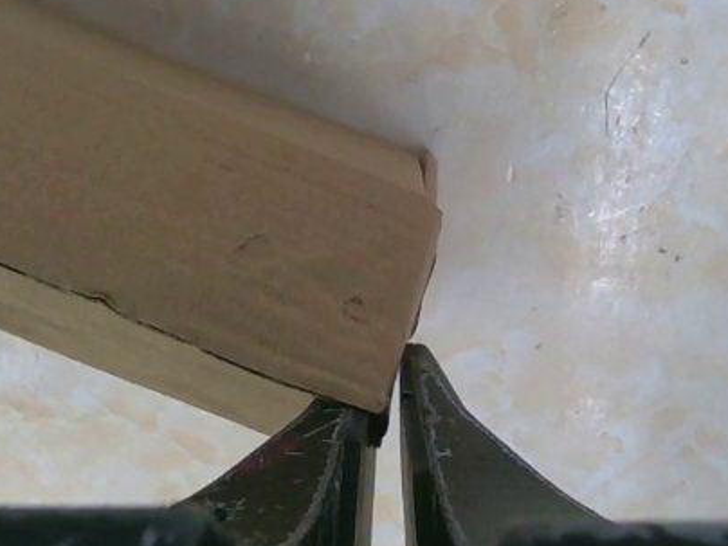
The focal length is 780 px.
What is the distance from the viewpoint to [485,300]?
0.801 feet

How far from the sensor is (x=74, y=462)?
274mm

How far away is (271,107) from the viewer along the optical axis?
0.223 m

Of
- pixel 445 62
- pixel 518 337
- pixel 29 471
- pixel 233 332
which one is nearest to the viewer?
pixel 233 332

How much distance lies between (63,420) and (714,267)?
0.716ft

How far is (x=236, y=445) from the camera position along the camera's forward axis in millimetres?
267

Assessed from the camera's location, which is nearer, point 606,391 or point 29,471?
point 606,391

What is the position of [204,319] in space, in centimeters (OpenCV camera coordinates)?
(-2.6, 0.7, 12.8)

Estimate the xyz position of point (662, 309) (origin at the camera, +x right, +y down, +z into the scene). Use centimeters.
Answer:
(9.4, 1.1, 24.0)

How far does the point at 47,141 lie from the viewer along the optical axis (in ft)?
0.449

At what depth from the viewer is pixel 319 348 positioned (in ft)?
0.412

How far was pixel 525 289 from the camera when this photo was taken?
9.53 inches

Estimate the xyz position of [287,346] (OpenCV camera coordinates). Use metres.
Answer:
(-0.012, 0.012, 0.127)

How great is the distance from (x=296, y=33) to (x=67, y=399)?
0.143m

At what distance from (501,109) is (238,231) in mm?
120

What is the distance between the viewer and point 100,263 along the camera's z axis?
0.130 m

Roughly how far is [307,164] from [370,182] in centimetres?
1.2

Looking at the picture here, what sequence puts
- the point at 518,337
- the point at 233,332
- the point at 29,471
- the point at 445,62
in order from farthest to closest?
the point at 29,471 → the point at 518,337 → the point at 445,62 → the point at 233,332

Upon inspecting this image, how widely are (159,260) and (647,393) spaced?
178 millimetres

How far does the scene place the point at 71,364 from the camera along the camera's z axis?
0.263m

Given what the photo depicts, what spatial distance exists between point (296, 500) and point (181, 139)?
8.1 centimetres

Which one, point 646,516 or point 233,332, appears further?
point 646,516
